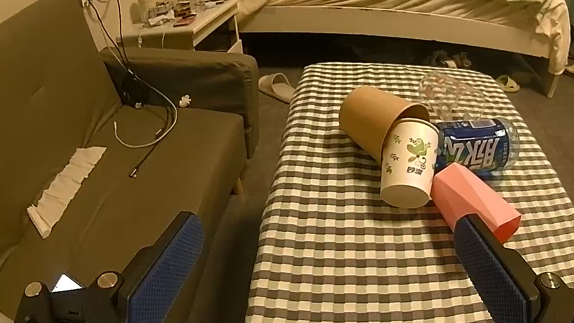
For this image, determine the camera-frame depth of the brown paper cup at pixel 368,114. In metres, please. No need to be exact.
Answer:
It's 0.35 metres away.
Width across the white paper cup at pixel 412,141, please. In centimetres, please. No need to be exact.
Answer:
It's about 6 centimetres across.
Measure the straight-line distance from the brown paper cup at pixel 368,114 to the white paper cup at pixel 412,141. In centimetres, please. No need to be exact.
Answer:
The distance is about 6 centimetres.
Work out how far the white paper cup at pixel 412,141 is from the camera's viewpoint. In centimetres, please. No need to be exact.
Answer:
Looks like 31 centimetres.
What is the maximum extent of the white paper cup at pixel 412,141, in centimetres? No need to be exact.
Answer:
About 10 centimetres, I think.
